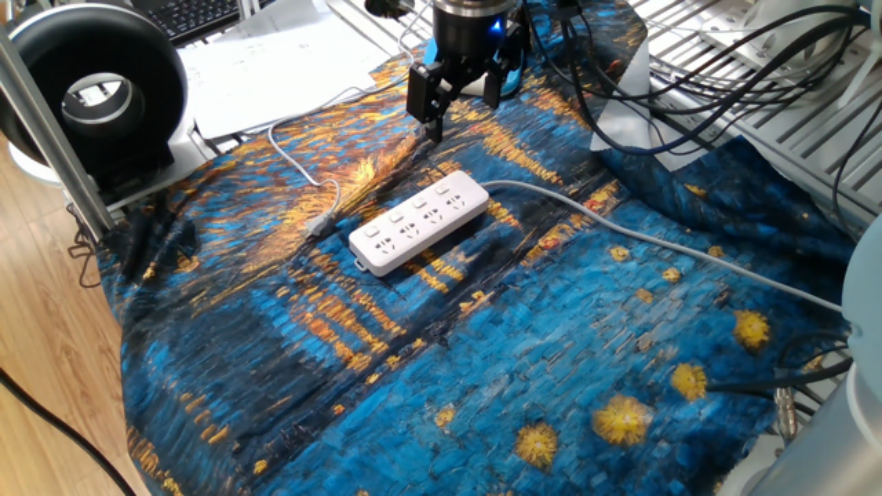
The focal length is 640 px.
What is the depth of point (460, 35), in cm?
61.4
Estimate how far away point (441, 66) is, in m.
0.647
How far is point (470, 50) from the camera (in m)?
0.626
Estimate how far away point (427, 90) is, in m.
0.646
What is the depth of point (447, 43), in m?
0.629
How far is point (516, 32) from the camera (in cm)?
68.5
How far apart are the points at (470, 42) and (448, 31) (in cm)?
2.4
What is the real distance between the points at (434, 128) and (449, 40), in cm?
10.9
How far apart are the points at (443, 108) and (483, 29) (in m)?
0.101
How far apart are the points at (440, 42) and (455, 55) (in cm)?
2.1
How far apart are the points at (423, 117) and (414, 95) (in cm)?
2.5
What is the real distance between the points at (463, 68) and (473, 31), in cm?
5.4
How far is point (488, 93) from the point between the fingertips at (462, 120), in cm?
4.6
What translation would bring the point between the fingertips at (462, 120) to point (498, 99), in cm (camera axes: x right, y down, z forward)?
4.2, -2.5, 0.3
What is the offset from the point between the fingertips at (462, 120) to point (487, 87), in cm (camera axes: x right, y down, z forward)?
2.9, -3.9, 0.3
